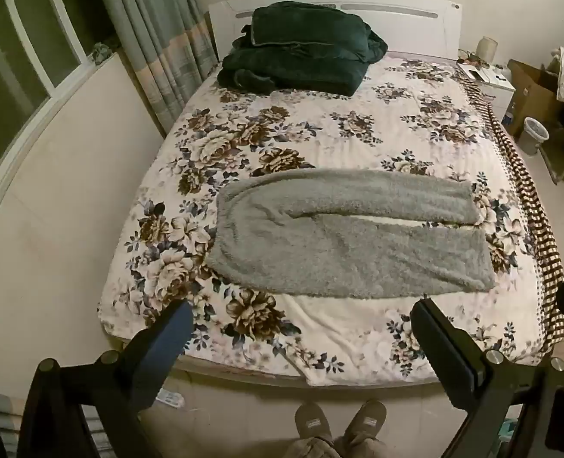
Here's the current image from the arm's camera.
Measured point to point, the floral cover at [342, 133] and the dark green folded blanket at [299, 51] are 55.3 cm apart.
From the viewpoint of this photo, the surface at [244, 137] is 108.3 cm away.
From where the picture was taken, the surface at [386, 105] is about 109.6 cm away.
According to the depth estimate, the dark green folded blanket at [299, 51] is 113.8 cm from the camera.
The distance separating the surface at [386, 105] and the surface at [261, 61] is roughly 66.3 cm.
